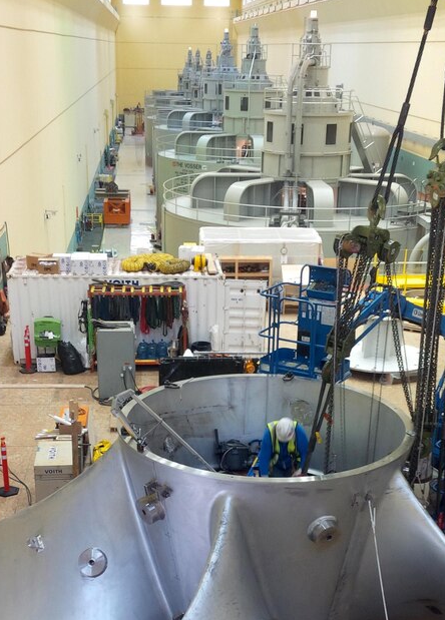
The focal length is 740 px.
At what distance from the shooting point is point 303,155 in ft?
71.6

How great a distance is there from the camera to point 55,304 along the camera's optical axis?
12.7 m

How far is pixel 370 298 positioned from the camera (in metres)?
9.54

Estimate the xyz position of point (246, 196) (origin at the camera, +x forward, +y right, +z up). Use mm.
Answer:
(21679, 688, 3290)

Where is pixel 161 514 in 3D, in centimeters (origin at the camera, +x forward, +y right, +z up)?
(455, -38, -127)

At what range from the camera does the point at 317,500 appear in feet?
14.2

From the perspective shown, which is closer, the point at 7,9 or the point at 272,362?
the point at 272,362

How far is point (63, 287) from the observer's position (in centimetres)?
1264

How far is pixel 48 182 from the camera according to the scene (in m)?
21.1

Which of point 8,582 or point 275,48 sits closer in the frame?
point 8,582

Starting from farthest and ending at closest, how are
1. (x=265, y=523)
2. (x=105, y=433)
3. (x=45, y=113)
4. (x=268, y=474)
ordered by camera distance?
(x=45, y=113) > (x=105, y=433) > (x=268, y=474) > (x=265, y=523)

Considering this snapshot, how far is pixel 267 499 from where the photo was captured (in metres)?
4.27

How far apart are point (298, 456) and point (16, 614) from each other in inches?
98.8

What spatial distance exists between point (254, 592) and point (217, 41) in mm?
63563

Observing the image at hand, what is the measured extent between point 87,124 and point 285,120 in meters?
16.1

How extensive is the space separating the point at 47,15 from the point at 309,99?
7902 millimetres

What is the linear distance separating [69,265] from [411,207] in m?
11.8

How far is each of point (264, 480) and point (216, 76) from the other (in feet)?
122

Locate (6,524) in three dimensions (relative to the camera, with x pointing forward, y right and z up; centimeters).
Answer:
(539, -158, -157)

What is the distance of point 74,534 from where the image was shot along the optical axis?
4.80 m

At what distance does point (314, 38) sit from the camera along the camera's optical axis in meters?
22.8

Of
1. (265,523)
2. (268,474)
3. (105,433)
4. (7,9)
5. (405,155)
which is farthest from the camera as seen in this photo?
(405,155)

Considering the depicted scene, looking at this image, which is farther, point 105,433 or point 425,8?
point 425,8
